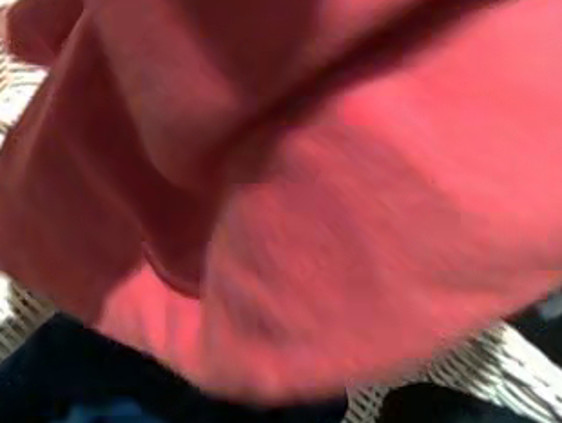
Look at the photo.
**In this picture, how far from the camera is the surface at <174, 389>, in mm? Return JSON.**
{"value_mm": 282}

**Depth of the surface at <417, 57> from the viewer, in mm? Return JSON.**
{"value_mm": 75}

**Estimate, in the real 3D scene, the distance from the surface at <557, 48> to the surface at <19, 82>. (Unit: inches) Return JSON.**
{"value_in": 12.9}

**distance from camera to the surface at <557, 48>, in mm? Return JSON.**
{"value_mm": 72}

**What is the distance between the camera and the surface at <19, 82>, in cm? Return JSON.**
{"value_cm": 35.2}

